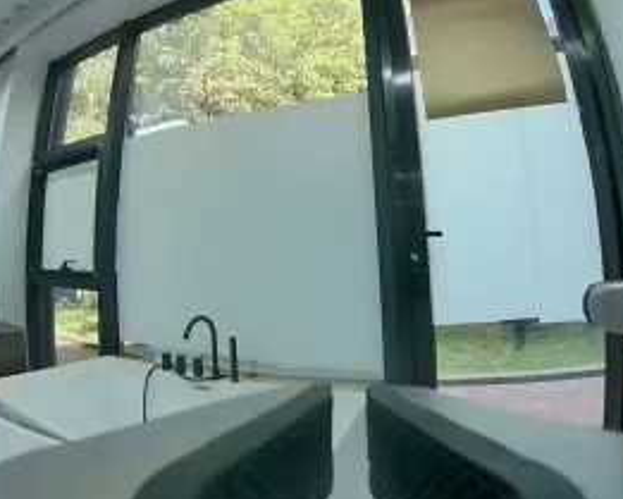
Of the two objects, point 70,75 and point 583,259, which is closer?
point 583,259

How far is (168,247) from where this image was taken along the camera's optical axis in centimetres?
231.7

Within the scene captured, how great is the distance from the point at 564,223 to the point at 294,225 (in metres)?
1.391

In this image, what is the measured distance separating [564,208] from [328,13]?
1.780 metres

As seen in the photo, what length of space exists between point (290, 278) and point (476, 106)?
133.9 centimetres

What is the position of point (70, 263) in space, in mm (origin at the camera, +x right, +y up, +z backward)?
(-1960, -152, -2725)

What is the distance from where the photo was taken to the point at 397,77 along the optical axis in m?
1.734

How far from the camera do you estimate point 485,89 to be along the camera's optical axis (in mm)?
1563

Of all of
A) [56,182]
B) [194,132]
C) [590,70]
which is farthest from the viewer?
[56,182]

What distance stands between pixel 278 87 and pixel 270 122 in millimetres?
237

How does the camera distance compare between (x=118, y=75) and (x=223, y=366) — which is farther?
(x=118, y=75)

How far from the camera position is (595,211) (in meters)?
1.398

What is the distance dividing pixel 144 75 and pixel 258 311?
6.704 ft

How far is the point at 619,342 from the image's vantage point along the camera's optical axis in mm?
1373

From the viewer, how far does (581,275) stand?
143.3 centimetres

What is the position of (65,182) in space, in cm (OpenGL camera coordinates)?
(-214.6, 52.8, -284.1)

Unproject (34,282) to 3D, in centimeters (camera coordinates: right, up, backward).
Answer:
(-246.7, -34.7, -288.7)

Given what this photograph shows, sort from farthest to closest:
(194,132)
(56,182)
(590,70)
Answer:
(56,182), (194,132), (590,70)

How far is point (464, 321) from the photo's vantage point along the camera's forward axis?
1.660m

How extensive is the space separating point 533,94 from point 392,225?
38.69 inches

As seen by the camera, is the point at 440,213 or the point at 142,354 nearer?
the point at 440,213

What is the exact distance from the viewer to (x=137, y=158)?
247.7 centimetres

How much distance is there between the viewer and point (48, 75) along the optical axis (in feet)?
9.952
